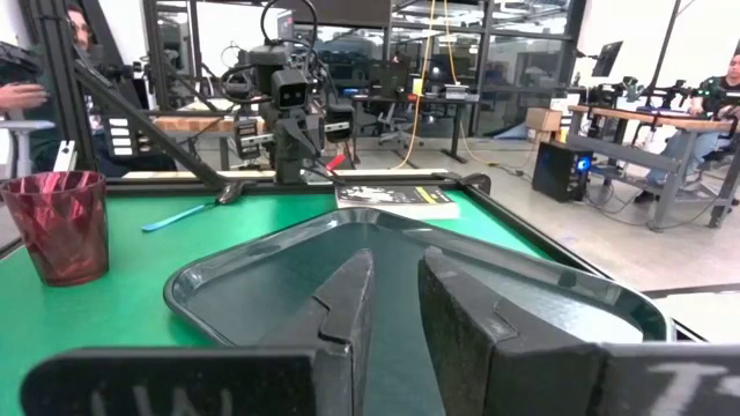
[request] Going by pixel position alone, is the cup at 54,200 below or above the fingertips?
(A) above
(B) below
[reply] (A) above
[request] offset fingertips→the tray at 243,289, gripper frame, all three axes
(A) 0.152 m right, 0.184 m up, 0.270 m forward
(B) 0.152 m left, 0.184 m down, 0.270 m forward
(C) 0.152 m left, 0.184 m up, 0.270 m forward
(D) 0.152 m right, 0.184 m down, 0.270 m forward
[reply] (B) 0.152 m left, 0.184 m down, 0.270 m forward
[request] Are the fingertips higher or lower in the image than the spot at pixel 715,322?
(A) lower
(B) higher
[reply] (B) higher
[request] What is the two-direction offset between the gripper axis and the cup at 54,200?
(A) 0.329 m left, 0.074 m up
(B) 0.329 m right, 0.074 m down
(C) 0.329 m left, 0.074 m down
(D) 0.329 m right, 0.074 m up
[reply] (C) 0.329 m left, 0.074 m down
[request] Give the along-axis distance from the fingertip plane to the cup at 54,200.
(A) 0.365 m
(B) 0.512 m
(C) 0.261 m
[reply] (C) 0.261 m
